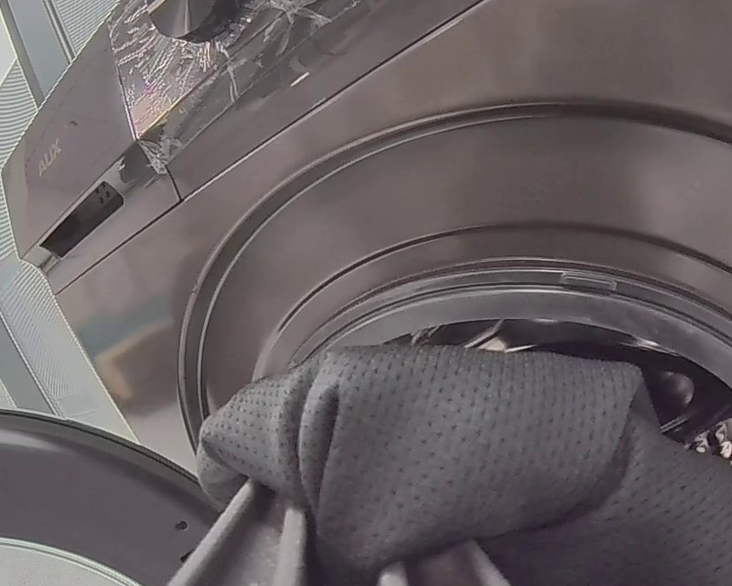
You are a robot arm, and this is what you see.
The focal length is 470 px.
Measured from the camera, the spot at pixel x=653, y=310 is 0.173 meters away.
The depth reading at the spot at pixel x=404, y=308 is 0.215 meters.
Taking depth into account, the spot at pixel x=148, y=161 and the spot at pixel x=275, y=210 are 0.080 meters apart.
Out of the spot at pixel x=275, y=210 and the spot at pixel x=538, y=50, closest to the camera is the spot at pixel x=538, y=50.
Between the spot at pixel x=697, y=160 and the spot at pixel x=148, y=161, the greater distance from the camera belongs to the spot at pixel x=148, y=161.
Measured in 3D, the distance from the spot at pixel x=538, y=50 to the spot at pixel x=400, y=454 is 0.140 meters.
